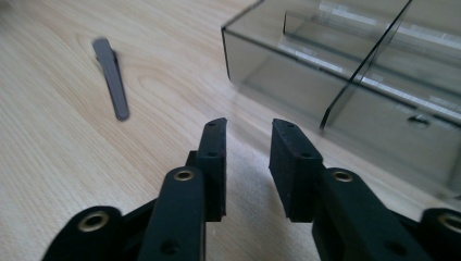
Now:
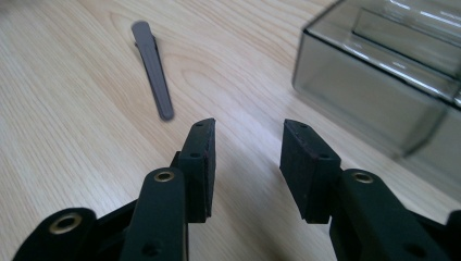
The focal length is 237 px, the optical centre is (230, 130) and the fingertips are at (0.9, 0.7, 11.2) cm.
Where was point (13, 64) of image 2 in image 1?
out of view
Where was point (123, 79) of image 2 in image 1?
[85, 89]
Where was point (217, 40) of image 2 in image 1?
[171, 50]
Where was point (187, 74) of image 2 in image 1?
[143, 80]
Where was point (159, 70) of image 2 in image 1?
[117, 78]
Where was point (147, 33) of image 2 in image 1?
[107, 48]
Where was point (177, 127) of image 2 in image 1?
[133, 125]
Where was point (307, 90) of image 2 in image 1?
[247, 85]
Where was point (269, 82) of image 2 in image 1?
[214, 80]
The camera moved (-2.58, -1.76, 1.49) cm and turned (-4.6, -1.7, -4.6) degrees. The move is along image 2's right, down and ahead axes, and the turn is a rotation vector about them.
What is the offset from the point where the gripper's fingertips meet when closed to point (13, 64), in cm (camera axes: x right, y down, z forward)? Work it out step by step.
Match in image 1: out of view, so can't triangulate
Depth by eye ≈ 16.8 cm
Right of the camera = (x − centre x) × depth / focal length = (13 − 230) × 16.8 / 237 = -15.4 cm
Down from the camera = (y − centre y) × depth / focal length = (64 − 130) × 16.8 / 237 = -4.7 cm
From the fingertips = (right, down, depth) − fingertips = (-15.4, -4.7, 16.8) − (0.9, 0.7, 11.2) = (-16.3, -5.4, 5.6) cm
Between the fingers? no
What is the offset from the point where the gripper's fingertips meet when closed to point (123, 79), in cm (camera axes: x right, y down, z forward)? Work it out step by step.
Match in image 1: (85, 89)
Lens distortion: small
Corrected for the turn = (85, 89) rotated by (4.6, 1.7, 4.6) degrees = (96, 59)
Shift in x = 96 − 123 = -27 px
Pixels from centre = 96 − 230 = -134 px
Depth = (focal length × move right − pixels from centre × move ahead) / shift = (237 × (-2.58) − (-134) × 1.49) / (-27) = (-611.46 − (-199.66)) / (-27) = -411.8 / (-27) = 15.3 cm
Right of the camera = (x − centre x) × depth / focal length = (123 − 230) × 15.3 / 237 = -6.9 cm
Down from the camera = (y − centre y) × depth / focal length = (79 − 130) × 15.3 / 237 = -3.3 cm
From the fingertips = (right, down, depth) − fingertips = (-6.9, -3.3, 15.3) − (0.9, 0.7, 11.2) = (-7.8, -4.0, 4.1) cm
Between the fingers? no
